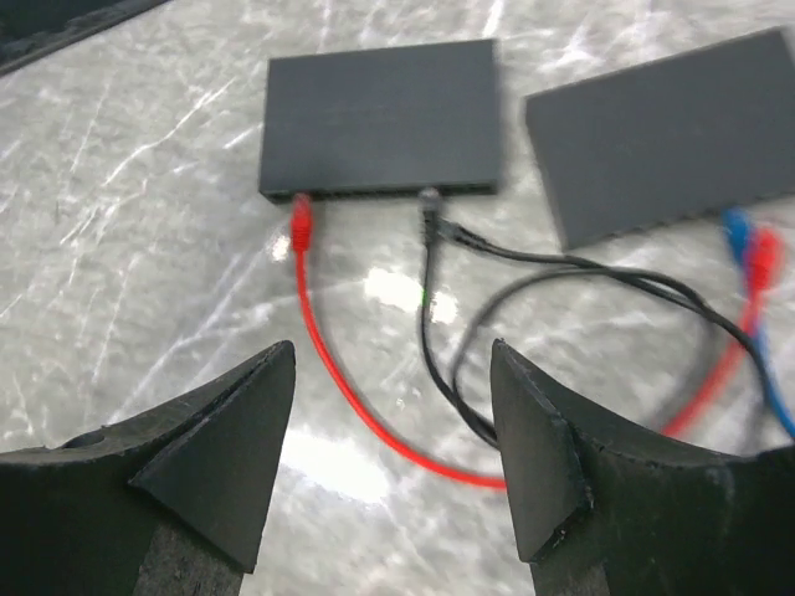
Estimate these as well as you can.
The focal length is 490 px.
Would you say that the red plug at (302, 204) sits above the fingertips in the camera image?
yes

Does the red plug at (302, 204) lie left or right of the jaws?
left

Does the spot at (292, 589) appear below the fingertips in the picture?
yes

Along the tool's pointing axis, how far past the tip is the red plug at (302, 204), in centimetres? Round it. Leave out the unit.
17

